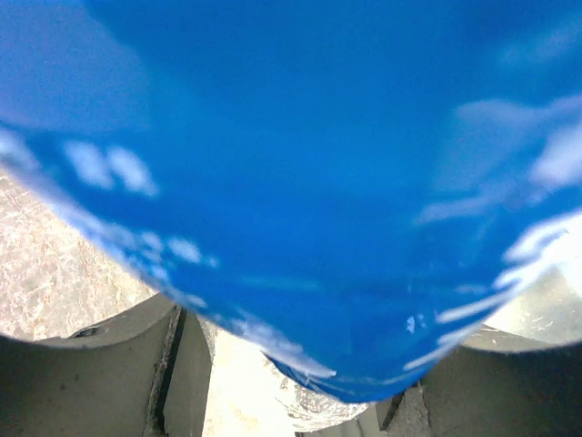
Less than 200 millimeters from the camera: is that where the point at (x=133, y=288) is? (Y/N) N
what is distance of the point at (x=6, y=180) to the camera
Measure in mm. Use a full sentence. The depth of the point at (x=6, y=180) is 509 millimeters.
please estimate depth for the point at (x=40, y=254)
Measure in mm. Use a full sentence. In this image, the depth of the point at (x=40, y=254) is roughly 447 millimeters.
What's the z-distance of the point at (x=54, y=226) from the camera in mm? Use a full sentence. The camera is separated from the point at (x=54, y=226) by 474 millimeters.
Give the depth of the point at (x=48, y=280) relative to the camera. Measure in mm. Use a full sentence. The camera sees the point at (x=48, y=280) at a depth of 428 millimeters.
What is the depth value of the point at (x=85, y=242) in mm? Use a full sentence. In this image, the depth of the point at (x=85, y=242) is roughly 462 millimeters.
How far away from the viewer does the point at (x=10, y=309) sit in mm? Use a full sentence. Seen from the camera, the point at (x=10, y=309) lies at a depth of 402 millimeters.
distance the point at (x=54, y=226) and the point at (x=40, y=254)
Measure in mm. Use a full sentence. Going straight from the point at (x=54, y=226) to the point at (x=40, y=254) covers 44 millimeters.
